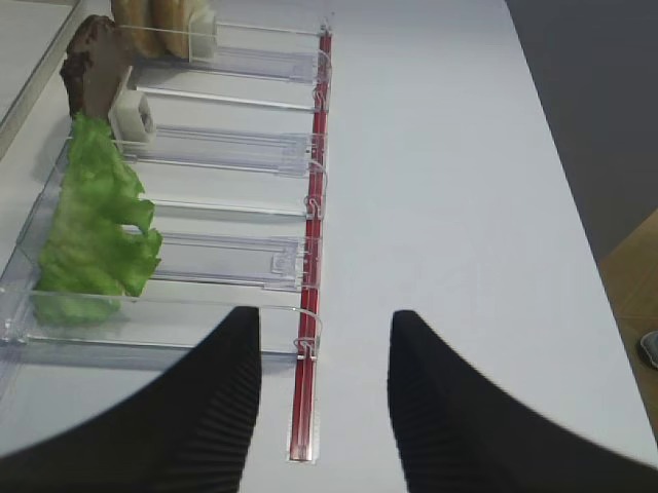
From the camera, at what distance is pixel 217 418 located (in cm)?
8.0

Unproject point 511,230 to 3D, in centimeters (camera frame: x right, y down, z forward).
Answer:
(13.2, 0.0, 37.1)

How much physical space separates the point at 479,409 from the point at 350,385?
22.5 cm

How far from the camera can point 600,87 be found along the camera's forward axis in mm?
656

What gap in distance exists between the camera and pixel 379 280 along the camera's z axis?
334 millimetres

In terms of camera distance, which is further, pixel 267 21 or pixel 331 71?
pixel 267 21

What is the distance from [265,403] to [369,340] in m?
0.072

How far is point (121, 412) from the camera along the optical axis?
0.235ft

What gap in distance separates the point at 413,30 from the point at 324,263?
0.991ft

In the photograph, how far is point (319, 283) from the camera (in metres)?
0.327

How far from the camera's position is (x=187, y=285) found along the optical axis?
0.319 meters

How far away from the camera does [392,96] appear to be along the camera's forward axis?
1.480ft

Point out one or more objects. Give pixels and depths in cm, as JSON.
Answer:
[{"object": "lettuce", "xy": [92, 226], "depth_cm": 26.4}, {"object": "red strip", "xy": [314, 257], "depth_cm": 33.9}]

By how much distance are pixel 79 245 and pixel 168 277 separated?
0.208 ft

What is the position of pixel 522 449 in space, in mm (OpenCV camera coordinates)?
(24, 27, 63)

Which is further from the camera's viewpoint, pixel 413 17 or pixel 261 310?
pixel 413 17

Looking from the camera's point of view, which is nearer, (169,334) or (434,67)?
(169,334)

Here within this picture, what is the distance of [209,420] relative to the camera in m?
0.074
